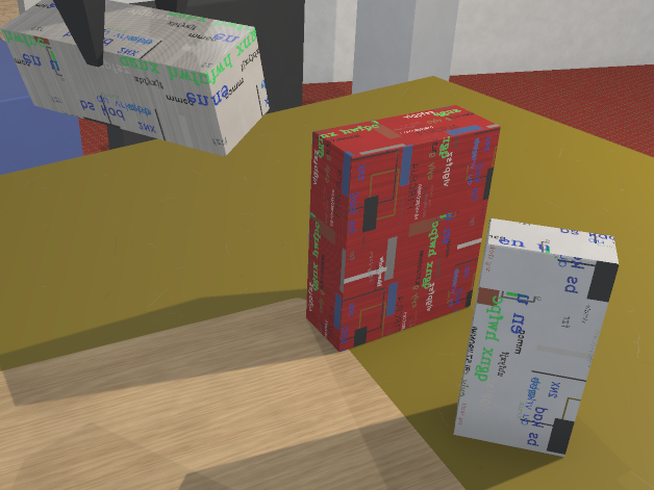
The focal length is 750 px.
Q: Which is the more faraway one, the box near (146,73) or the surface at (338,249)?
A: The surface at (338,249)
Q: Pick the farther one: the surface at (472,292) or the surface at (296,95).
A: The surface at (296,95)
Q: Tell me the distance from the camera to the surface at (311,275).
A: Approx. 67.4 centimeters
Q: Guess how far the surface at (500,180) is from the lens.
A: Approx. 99.4 centimeters
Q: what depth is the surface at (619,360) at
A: Approx. 67.2 centimeters
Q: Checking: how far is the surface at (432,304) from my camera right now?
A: Approx. 70.2 centimeters
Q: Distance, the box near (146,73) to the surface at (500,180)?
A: Approx. 58.7 centimeters
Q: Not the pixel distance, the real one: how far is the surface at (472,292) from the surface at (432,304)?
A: Approx. 4.9 centimeters
